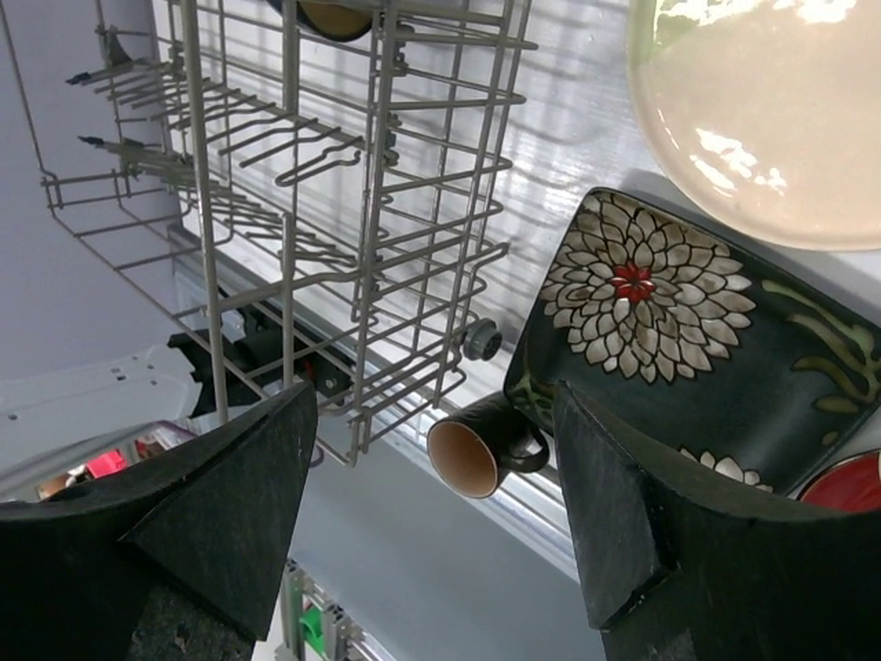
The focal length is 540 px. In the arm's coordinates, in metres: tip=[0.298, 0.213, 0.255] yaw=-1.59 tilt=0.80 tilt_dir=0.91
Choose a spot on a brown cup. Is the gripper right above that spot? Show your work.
Brown cup: pixel (478, 444)
Going straight down, the gripper lands at: (697, 234)
Error right in the image ≈ -0.114 m
Error up in the image ≈ -0.170 m
Image right, in the arm's axes = (cos(yaw), sin(yaw)) = (cos(-1.59), sin(-1.59)) = (-0.019, -1.000)
Image up, in the arm's axes = (-sin(yaw), cos(yaw)) = (1.000, -0.019)
Move = error right × image right + error up × image up = -0.114 × (-0.019, -1.000) + (-0.170) × (1.000, -0.019) = (-0.168, 0.117) m
Goal = tip + move = (0.298, 0.213) + (-0.168, 0.117) = (0.130, 0.330) m
Distance to move = √((-0.168)² + 0.117²) = 0.205 m
Lined up (within 0.02 m)? 0.205 ≥ 0.02, so no
